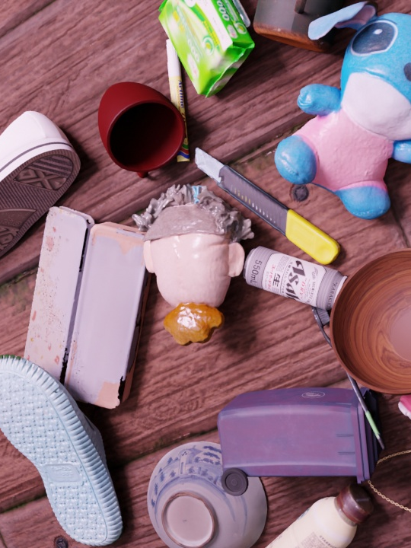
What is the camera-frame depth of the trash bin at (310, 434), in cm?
73.8
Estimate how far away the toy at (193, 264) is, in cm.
74.9
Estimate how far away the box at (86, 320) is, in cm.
82.7
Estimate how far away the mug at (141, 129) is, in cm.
76.5
